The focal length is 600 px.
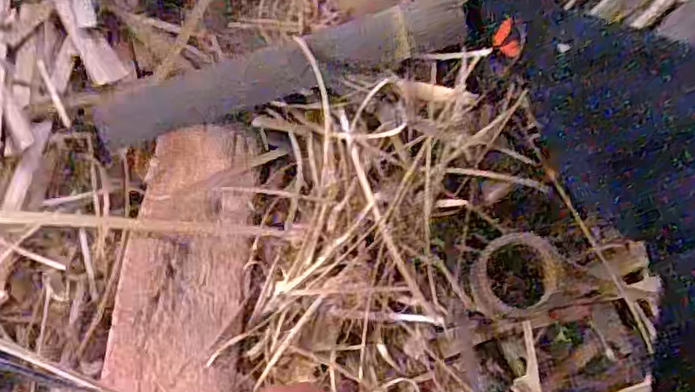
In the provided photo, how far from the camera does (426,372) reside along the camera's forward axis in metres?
0.537

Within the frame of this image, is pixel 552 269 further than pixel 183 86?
No

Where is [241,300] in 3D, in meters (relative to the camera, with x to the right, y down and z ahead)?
(-0.099, 0.097, 0.552)

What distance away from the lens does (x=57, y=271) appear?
592 millimetres

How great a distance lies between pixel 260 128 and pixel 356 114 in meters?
0.099

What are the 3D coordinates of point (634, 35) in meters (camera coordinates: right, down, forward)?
(0.306, -0.172, 0.636)

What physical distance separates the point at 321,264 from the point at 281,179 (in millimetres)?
98

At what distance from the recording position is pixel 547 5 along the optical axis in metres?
0.624

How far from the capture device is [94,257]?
0.605 m

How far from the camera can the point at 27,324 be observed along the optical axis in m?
0.571

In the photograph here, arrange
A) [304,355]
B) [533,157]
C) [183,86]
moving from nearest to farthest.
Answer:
[304,355] < [533,157] < [183,86]

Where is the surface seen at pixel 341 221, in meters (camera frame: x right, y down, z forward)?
(-0.005, 0.023, 0.554)

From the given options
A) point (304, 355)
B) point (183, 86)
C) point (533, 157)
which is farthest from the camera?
point (183, 86)

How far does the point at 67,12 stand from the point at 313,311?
1.481 feet

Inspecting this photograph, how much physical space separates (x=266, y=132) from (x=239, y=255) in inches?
5.03

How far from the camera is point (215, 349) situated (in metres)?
0.538

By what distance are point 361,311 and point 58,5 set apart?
497 mm

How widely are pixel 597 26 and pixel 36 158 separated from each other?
60.9 cm

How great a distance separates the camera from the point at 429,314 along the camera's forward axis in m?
0.532

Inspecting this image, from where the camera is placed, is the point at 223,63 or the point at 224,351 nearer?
the point at 224,351

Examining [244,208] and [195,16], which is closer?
[244,208]

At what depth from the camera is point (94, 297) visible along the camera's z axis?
593mm

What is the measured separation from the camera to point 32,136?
625 millimetres
